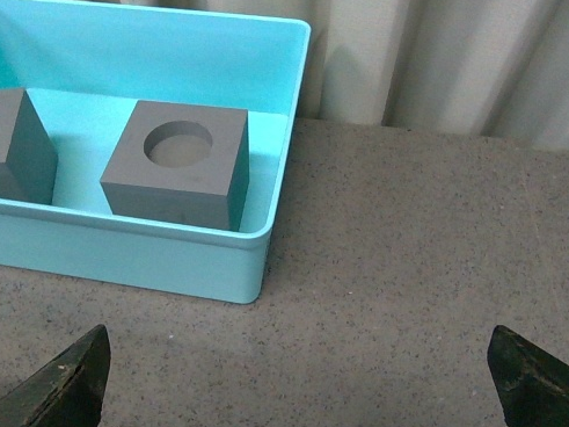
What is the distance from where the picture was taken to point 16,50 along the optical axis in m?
0.456

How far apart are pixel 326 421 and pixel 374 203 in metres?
0.192

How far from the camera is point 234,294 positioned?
324mm

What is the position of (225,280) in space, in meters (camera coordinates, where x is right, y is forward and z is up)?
(-0.040, 0.308, -0.045)

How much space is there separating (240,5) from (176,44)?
0.069 m

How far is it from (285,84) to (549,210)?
263mm

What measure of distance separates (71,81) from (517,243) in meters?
0.456

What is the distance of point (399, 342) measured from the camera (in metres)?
0.328

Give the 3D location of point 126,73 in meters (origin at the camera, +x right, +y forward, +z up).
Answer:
(-0.160, 0.463, 0.142)

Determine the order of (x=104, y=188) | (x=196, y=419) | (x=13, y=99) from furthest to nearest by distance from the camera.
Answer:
(x=13, y=99)
(x=104, y=188)
(x=196, y=419)

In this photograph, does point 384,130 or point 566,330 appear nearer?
point 566,330

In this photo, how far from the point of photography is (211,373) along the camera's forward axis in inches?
12.07

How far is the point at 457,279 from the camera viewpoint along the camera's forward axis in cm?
36.4

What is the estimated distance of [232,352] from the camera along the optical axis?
1.040ft

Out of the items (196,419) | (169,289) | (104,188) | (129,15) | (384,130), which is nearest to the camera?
(196,419)

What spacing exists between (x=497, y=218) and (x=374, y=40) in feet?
0.612

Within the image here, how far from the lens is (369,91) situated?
45.6 centimetres

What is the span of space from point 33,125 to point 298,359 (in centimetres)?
28.7

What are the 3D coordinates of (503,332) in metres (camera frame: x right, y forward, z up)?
(0.046, 0.099, -0.025)

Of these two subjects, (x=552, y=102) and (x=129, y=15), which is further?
(x=552, y=102)

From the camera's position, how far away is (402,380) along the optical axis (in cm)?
31.1

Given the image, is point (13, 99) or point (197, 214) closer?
point (197, 214)

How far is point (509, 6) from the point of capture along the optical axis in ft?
1.278
